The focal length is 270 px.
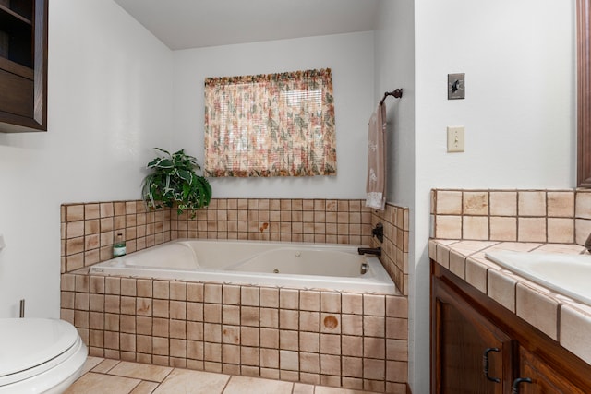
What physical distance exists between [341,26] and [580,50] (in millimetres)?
1660

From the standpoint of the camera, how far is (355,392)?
54.1 inches

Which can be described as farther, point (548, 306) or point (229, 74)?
point (229, 74)

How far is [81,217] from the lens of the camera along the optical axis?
175 cm

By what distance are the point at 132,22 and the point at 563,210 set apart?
3045 mm

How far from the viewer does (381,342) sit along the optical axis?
4.43 feet

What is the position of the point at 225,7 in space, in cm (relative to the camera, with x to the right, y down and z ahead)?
(-53, -144, 206)

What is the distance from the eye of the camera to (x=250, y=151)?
250 cm

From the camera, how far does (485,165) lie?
1.16 metres

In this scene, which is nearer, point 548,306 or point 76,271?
point 548,306

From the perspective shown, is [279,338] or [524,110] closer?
[524,110]

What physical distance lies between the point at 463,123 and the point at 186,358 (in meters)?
1.87

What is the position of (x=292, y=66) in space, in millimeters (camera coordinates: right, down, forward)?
(-30, -1190, 2467)

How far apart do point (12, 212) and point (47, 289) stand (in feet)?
1.66

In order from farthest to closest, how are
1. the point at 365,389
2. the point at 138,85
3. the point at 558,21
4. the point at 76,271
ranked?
the point at 138,85 > the point at 76,271 > the point at 365,389 > the point at 558,21

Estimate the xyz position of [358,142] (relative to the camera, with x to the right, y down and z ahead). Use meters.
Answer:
(0.56, -0.49, 2.41)

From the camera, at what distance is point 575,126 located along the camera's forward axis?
1.10 meters

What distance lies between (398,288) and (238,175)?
5.57 feet

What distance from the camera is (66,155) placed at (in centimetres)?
169

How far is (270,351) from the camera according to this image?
1460 mm

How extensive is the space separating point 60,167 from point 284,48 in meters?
1.97

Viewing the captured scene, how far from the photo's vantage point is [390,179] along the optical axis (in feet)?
5.74

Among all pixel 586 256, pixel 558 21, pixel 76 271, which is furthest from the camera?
pixel 76 271
